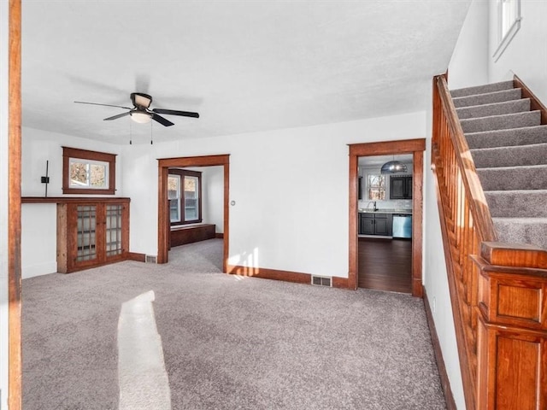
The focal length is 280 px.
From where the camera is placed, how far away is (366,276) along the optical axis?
4762 millimetres

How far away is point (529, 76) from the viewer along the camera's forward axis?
273 centimetres

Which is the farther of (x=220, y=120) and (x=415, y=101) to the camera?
(x=220, y=120)

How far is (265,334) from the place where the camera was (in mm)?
2729

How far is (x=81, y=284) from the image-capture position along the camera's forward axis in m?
4.37

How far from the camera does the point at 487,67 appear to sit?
4.16 m

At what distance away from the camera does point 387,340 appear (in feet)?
8.62

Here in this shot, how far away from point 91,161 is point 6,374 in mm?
5910

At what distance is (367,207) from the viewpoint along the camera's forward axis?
395 inches

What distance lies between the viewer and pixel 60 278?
471 centimetres

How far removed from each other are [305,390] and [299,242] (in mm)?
2709

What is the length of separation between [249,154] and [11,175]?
4.23 metres

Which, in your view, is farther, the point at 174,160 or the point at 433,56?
the point at 174,160

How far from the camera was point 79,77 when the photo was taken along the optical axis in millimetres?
2770

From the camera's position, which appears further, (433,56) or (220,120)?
(220,120)

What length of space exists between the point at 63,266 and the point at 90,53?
13.7 feet

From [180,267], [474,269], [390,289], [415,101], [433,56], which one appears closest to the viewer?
[474,269]

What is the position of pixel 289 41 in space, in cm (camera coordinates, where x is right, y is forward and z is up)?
(12, 219, 126)

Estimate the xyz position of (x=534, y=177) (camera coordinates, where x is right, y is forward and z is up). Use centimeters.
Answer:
(183, 198, 19)

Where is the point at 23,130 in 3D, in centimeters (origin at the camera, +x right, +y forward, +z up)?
(-417, 473, 125)

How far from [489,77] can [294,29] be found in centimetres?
358

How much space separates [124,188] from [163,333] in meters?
4.49

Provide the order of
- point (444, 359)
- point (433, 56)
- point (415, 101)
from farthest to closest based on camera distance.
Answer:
point (415, 101), point (433, 56), point (444, 359)
